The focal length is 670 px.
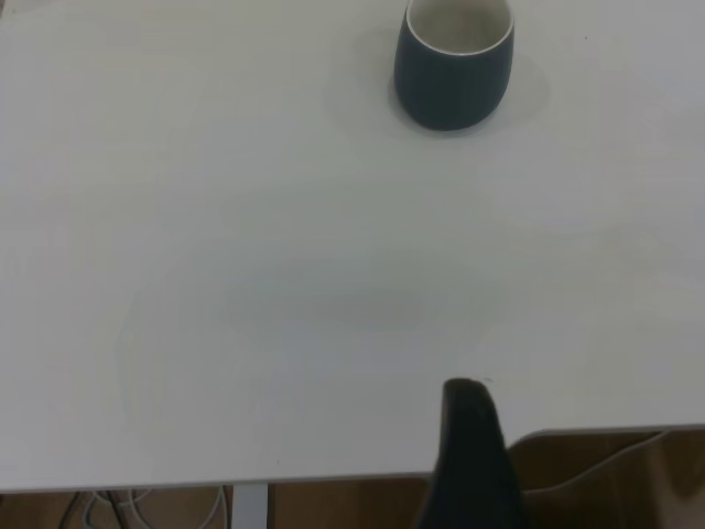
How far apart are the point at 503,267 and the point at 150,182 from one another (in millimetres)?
285

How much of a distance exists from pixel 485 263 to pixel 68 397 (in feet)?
1.016

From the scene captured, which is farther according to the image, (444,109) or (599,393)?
(444,109)

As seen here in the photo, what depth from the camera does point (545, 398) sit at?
46.0cm

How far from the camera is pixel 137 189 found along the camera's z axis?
539 millimetres

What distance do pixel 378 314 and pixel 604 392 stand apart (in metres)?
0.163

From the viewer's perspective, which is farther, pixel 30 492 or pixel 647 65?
pixel 647 65

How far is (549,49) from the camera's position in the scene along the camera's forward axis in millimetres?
593

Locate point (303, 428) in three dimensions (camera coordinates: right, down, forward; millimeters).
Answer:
(-38, 105, 455)

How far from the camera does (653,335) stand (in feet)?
1.566

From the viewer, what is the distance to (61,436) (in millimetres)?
457

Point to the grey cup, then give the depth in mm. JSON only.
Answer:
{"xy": [454, 61], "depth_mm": 473}

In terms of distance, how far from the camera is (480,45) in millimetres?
519

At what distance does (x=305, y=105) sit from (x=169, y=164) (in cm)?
12.4

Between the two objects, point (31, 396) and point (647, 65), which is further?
point (647, 65)

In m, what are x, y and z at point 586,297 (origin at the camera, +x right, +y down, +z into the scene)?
(0.164, 0.018, 0.491)

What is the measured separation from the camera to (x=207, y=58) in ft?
1.954

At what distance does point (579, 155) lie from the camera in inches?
21.42
